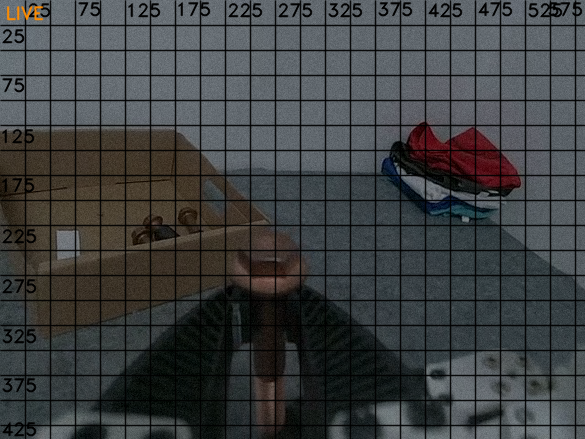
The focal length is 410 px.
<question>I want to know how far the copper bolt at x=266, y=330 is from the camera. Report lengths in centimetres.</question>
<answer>Approximately 12.8 centimeters</answer>
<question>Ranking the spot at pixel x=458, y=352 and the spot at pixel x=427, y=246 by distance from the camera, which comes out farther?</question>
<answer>The spot at pixel x=427, y=246</answer>
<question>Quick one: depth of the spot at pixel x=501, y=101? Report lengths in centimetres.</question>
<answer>Approximately 73.4 centimeters</answer>
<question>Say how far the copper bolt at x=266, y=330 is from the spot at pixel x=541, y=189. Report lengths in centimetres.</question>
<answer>Approximately 71.0 centimeters</answer>
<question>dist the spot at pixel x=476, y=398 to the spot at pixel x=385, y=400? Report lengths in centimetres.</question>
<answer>Approximately 7.6 centimeters</answer>
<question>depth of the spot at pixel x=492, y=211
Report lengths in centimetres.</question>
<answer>Approximately 73.8 centimeters</answer>
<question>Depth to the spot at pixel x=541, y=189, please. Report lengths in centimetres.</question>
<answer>Approximately 69.0 centimeters</answer>
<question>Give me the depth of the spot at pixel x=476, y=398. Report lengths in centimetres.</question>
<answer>Approximately 13.8 centimeters</answer>
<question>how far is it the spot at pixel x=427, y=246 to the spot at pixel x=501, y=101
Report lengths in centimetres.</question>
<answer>Approximately 33.8 centimeters</answer>
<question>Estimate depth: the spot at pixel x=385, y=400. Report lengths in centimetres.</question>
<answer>Approximately 8.0 centimeters</answer>
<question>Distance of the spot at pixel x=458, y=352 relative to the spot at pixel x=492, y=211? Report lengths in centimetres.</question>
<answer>Approximately 40.1 centimeters</answer>
